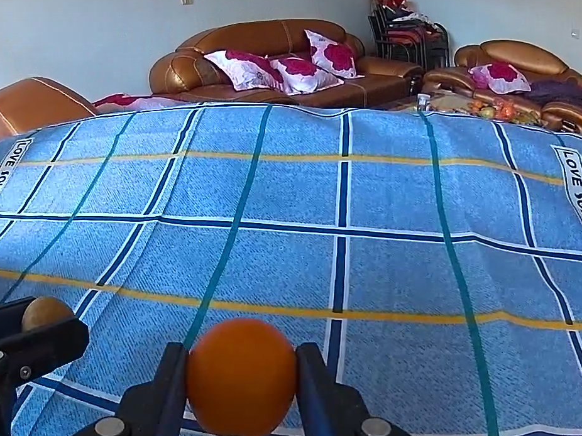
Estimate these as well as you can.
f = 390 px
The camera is 15.6 centimetres above the work surface.
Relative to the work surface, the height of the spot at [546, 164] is 3.3 centimetres.
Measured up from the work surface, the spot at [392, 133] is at 4.0 centimetres.
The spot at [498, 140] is 4.2 centimetres above the work surface.
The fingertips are 5.0 centimetres off the work surface.
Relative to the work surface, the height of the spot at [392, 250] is 0.0 centimetres.
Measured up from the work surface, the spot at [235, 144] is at 3.3 centimetres.
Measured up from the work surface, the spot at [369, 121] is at 4.5 centimetres.
